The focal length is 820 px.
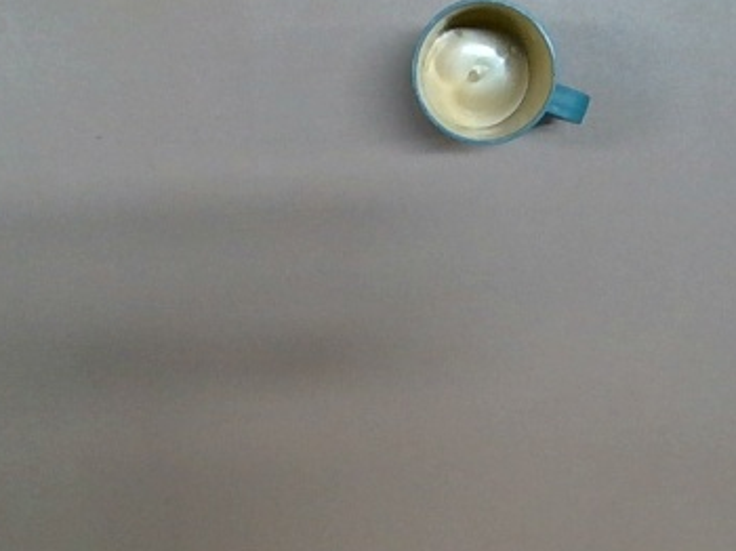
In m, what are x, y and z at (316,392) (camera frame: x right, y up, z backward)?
(-0.038, -0.088, -0.613)

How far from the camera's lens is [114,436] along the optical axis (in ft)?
2.083

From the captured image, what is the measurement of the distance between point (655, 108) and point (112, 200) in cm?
38.7

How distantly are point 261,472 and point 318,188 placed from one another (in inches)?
8.83

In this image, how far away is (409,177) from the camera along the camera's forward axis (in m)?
0.573

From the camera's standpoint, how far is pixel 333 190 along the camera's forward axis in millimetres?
580

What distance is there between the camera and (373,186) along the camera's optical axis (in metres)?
0.576

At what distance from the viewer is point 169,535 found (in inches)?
25.57

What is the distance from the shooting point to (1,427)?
64.1 cm

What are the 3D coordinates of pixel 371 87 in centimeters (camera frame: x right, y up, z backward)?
(0.3, 12.9, -56.2)

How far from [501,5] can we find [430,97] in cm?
7.5

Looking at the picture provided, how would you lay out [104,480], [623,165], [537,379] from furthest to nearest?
1. [104,480]
2. [537,379]
3. [623,165]

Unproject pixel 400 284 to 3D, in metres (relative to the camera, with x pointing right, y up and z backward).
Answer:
(0.024, -0.007, -0.590)

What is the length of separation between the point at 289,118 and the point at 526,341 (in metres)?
0.233

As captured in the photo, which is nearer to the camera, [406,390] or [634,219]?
[634,219]

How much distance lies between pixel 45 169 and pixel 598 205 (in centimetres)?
39.4

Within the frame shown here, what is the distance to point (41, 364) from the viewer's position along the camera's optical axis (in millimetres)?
627

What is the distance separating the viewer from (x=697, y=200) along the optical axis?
55.8 centimetres

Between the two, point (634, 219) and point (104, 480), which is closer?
point (634, 219)

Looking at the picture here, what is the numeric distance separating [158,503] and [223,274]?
19.4 centimetres

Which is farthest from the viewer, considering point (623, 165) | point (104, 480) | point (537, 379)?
point (104, 480)

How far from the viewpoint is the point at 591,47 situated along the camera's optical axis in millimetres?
542
